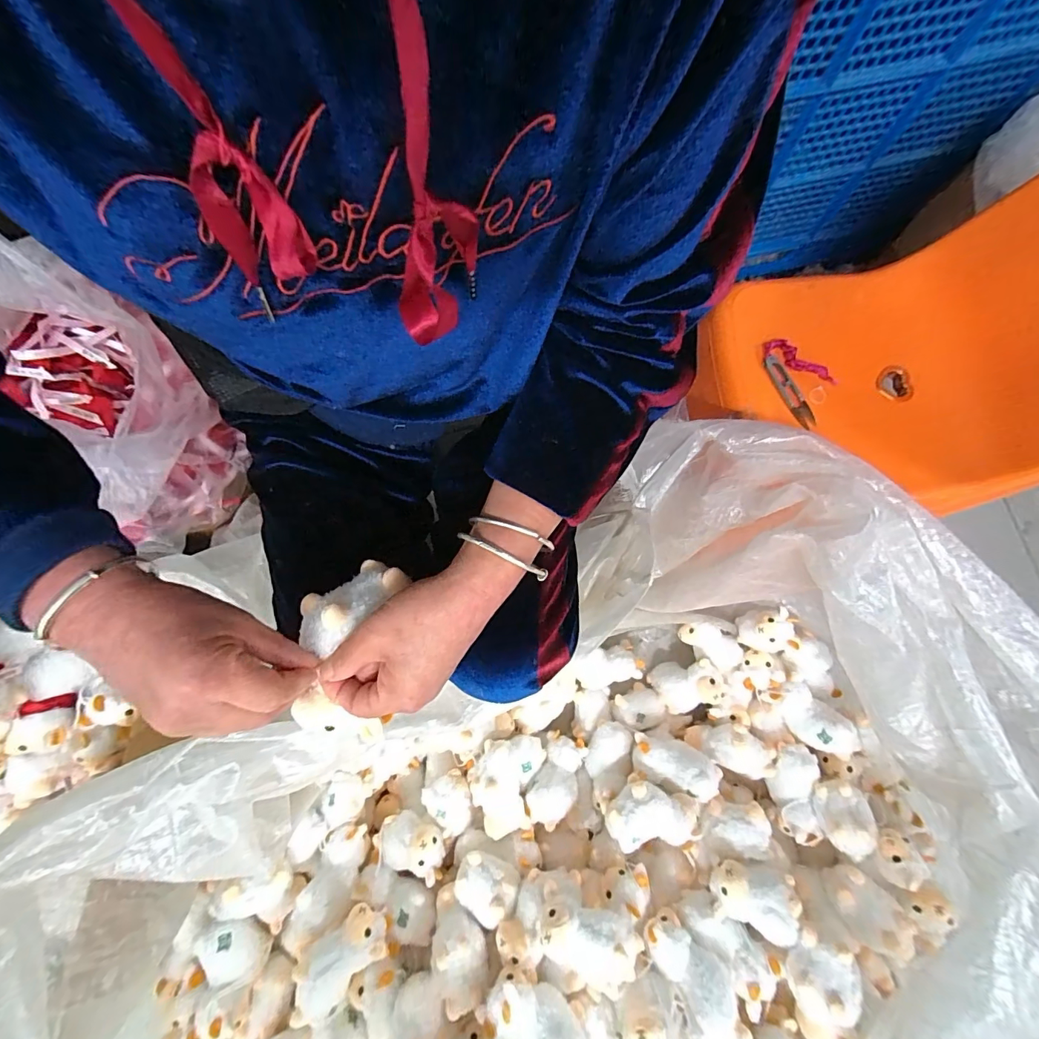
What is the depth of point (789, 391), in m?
0.550
